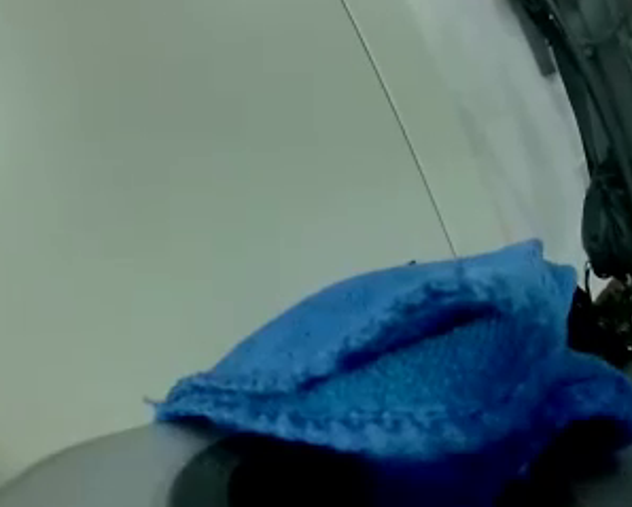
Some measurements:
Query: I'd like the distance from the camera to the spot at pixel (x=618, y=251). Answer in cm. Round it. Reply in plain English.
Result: Along the camera's viewing axis, the spot at pixel (x=618, y=251) is 45 cm out.
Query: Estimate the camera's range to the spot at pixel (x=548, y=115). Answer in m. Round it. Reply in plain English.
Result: The spot at pixel (x=548, y=115) has a depth from the camera of 0.74 m.
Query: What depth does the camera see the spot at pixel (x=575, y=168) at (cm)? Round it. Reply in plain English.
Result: Along the camera's viewing axis, the spot at pixel (x=575, y=168) is 77 cm out.
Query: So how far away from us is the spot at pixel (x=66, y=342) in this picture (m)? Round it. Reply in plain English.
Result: The camera is separated from the spot at pixel (x=66, y=342) by 0.29 m.
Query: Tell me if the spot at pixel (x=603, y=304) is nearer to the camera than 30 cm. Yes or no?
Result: no
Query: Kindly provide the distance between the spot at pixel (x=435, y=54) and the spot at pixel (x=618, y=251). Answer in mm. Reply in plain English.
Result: The real-world distance between the spot at pixel (x=435, y=54) and the spot at pixel (x=618, y=251) is approximately 581 mm.
